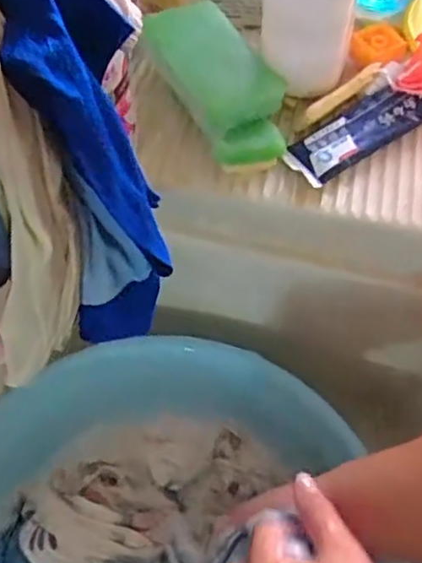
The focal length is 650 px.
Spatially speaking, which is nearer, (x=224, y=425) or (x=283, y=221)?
(x=283, y=221)

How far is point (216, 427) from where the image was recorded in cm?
58.0

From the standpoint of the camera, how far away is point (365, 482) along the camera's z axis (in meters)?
0.405

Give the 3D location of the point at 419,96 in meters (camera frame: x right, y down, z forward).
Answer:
(0.162, -0.144, 0.484)

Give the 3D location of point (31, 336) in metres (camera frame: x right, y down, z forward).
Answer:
(-0.082, 0.024, 0.303)

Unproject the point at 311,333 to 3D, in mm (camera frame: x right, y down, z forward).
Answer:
(87, 43, 556)

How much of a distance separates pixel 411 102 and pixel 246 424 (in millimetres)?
299

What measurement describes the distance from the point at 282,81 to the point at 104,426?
1.087 feet

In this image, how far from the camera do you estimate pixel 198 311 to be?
57.1 centimetres

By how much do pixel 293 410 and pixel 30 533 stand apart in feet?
0.712

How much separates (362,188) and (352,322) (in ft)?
0.399

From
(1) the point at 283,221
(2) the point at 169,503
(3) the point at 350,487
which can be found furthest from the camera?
(2) the point at 169,503

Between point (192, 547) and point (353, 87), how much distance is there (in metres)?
0.364

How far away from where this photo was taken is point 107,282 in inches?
13.05

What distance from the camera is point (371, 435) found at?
0.621 meters

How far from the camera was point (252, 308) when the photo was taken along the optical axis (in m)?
0.550

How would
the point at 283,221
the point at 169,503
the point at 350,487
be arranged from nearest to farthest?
the point at 350,487 → the point at 283,221 → the point at 169,503

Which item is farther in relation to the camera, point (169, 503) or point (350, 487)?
point (169, 503)

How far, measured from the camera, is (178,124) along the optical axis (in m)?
0.497

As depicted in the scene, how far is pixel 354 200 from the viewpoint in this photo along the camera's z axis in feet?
1.496

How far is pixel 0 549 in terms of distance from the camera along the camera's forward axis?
20.07 inches

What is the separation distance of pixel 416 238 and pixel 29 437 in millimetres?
359
